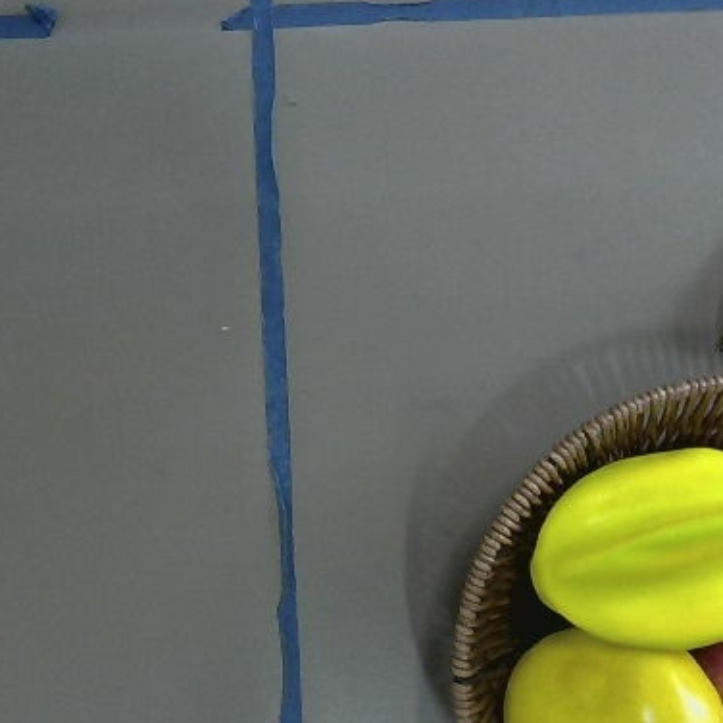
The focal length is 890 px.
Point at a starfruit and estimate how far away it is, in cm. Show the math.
Position in the image: (668, 550)
Edges: (669, 452), (669, 648)
Size in pixels = 648 − 452 = 196 px
Actual size ≈ 7.3 cm
Distance = focal length × actual size / size in pixels = 890 × 7.3 / 196 = 33.1 cm
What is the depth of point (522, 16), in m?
0.387
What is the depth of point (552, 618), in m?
0.376
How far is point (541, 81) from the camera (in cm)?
38.8
